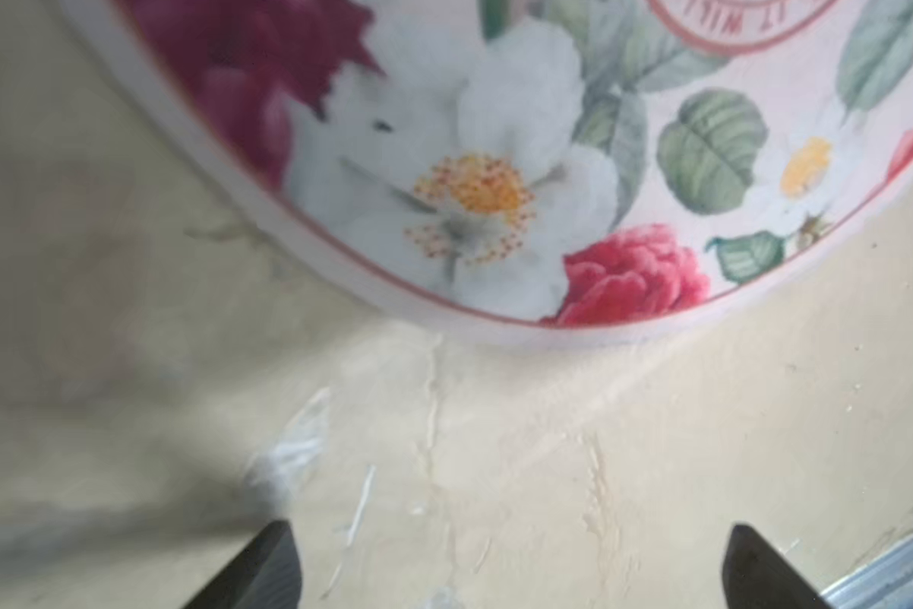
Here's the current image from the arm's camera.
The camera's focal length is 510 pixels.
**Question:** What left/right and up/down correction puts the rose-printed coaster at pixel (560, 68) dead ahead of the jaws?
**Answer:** Right 0 cm, then up 8 cm.

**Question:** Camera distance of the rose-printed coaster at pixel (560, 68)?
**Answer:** ~8 cm.

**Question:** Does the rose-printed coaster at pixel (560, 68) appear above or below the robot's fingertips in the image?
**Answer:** Above.

